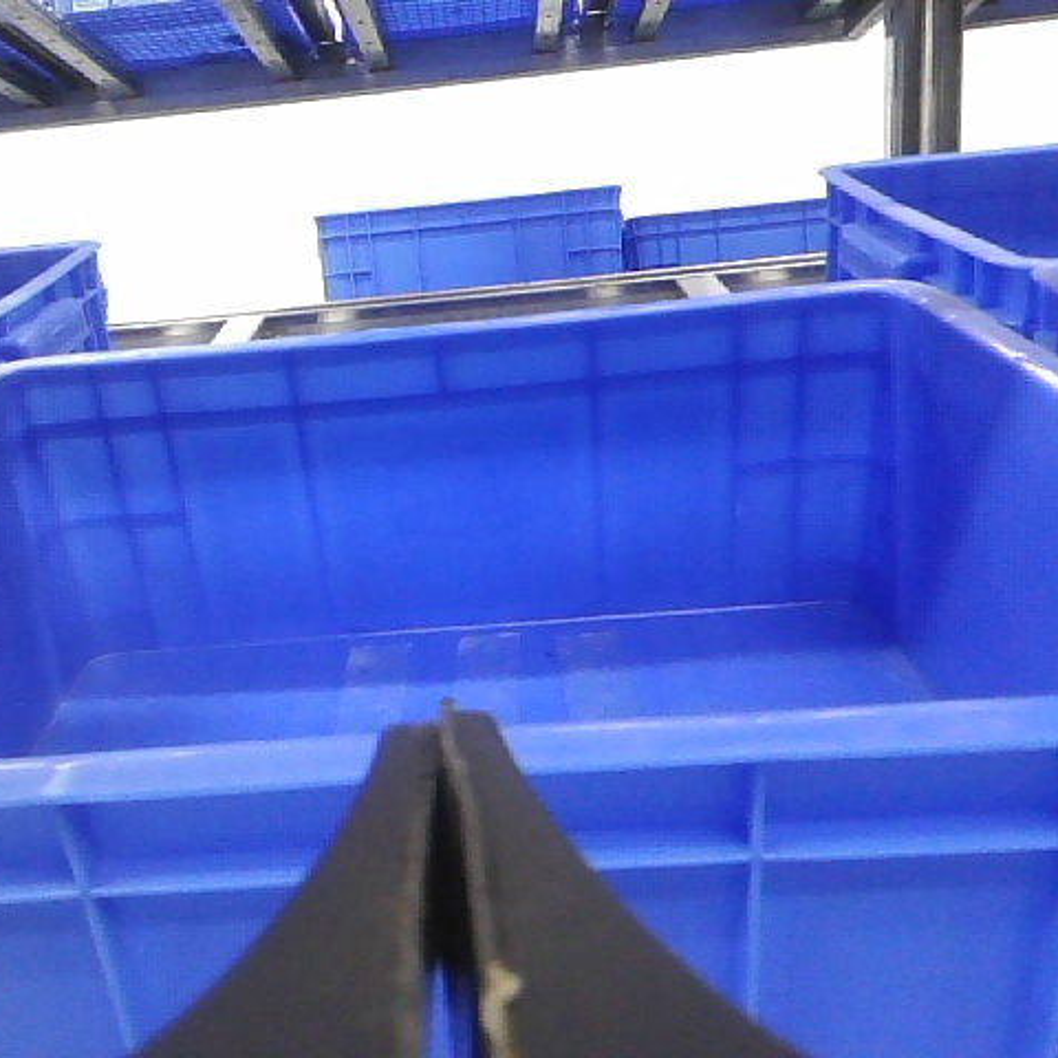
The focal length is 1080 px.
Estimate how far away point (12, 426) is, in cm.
50.7
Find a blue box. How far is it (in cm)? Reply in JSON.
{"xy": [765, 560], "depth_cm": 53.5}
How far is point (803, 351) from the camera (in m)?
0.494
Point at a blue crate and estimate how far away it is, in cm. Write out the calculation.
Pixel: (565, 232)
Edge pixels: (323, 259), (619, 228)
Apparent size = sqrt((619 - 323)^2 + (259 - 228)^2) = 298 px
Actual size: about 41.2 cm
Distance from the camera = focal length * actual size / apparent size = 1080 * 41.2 / 298 = 149.3 cm
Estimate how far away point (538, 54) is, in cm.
200.1
